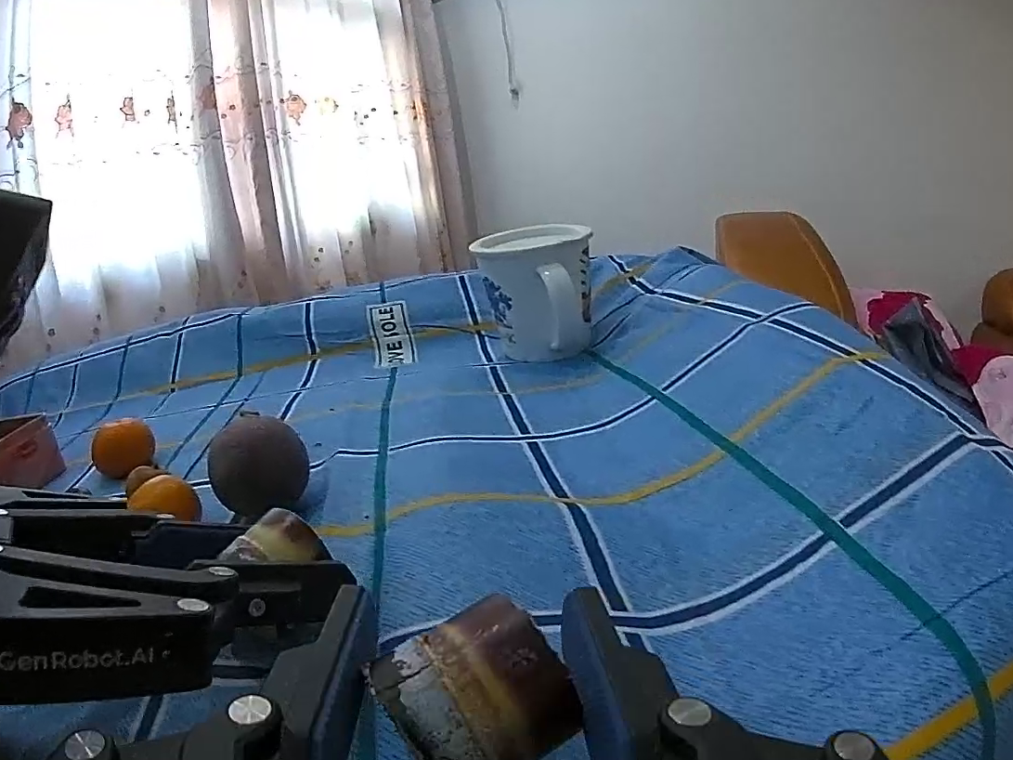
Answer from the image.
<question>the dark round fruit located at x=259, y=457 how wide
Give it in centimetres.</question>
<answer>I'd put it at 4.8 cm.</answer>
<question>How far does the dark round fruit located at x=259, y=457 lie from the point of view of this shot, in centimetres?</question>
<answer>Around 23.9 cm.</answer>
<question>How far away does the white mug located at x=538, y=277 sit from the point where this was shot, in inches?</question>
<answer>Roughly 15.9 in.</answer>
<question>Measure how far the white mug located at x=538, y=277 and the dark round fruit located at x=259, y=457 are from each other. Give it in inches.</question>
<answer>Approximately 10.1 in.</answer>
